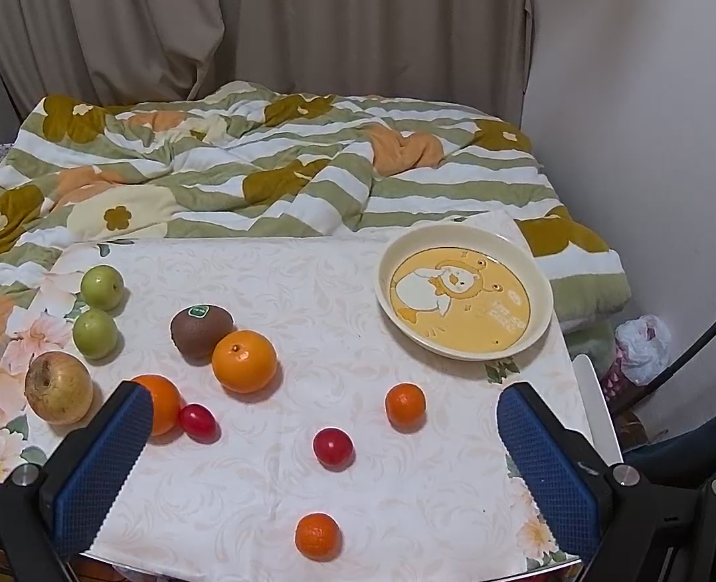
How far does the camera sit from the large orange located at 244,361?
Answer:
~33.8 cm.
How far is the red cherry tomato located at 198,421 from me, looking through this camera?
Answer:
~31.7 cm.
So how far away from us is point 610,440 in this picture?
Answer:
~29.6 cm.
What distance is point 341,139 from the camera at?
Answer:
~107.7 cm.
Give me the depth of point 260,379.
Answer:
~34.4 cm.
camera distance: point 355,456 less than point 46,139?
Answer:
Yep.
